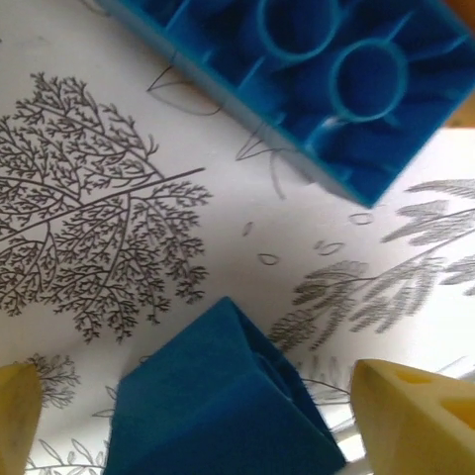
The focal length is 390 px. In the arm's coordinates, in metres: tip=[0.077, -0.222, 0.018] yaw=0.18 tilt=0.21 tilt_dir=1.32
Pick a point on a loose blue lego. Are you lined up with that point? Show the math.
Loose blue lego: pixel (214, 396)
Spot straight below the gripper: (194, 379)
Error right in the picture: about 0.002 m
Error up in the picture: about 0.010 m (measured in the arm's xy plane; from this camera angle, the point appears below the landing spot)
Picture right, in the arm's axes = (cos(yaw), sin(yaw)) = (cos(0.18), sin(0.18)) = (0.984, 0.179)
Picture up, in the arm's axes = (-sin(yaw), cos(yaw)) = (-0.179, 0.984)
Move = error right * picture right + error up * picture up = 0.002 * (0.984, 0.179) + 0.010 * (-0.179, 0.984) = (0.000, 0.010) m
Goal = tip + move = (0.077, -0.222) + (0.000, 0.010) = (0.077, -0.212) m
Distance to move = sqrt(0.000^2 + 0.010^2) = 0.010 m
Lined up (within 0.02 m)? 0.010 < 0.02, so yes
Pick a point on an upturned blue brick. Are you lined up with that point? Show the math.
Upturned blue brick: pixel (332, 80)
Spot straight below the gripper: (194, 379)
Error right in the picture: about 0.022 m
Error up in the picture: about 0.066 m
Picture right, in the arm's axes = (cos(yaw), sin(yaw)) = (cos(0.18), sin(0.18)) = (0.984, 0.179)
Picture up, in the arm's axes = (-sin(yaw), cos(yaw)) = (-0.179, 0.984)
Move = error right * picture right + error up * picture up = 0.022 * (0.984, 0.179) + 0.066 * (-0.179, 0.984) = (0.010, 0.069) m
Goal = tip + move = (0.077, -0.222) + (0.010, 0.069) = (0.087, -0.153) m
Distance to move = sqrt(0.010^2 + 0.069^2) = 0.070 m
Lined up (within 0.02 m)? 0.070 >= 0.02, so no
